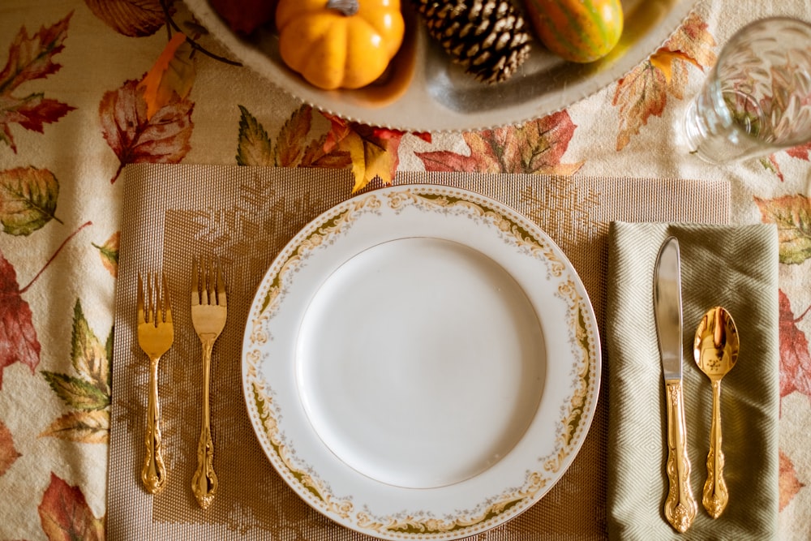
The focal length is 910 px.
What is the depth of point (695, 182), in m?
0.714
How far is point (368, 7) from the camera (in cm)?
57.8
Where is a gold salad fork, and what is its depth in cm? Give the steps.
Position in the image: (208, 333)
Endpoints: (203, 508), (208, 263)
Size in the image = √((208 − 203)² + (508 − 263)²) = 245 px
Real size ≈ 18.6 cm
Distance from the camera = focal length × real size ÷ size in the image = 910 × 18.6 ÷ 245 = 69.1 cm
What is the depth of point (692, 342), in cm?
68.9
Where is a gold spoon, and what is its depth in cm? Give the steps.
Position in the image: (715, 368)
Endpoints: (715, 517), (717, 306)
Size in the image = √((717 − 715)² + (517 − 306)²) = 211 px
Real size ≈ 15.9 cm
Distance from the camera = focal length × real size ÷ size in the image = 910 × 15.9 ÷ 211 = 68.6 cm
